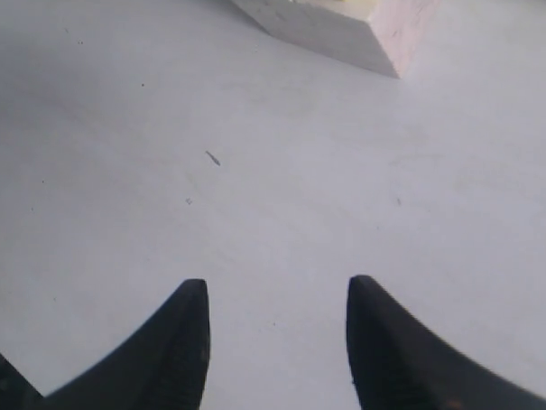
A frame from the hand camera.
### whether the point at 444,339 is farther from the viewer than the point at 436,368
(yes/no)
yes

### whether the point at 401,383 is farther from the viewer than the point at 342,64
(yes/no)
no

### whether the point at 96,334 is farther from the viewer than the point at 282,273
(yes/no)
yes

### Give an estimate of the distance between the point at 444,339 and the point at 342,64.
Around 15.2 centimetres.

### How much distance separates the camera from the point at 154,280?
Maybe 29.8 centimetres.

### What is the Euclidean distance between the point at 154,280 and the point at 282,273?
That's roughly 9.3 centimetres.

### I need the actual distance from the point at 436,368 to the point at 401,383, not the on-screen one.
The distance is about 0.7 centimetres.

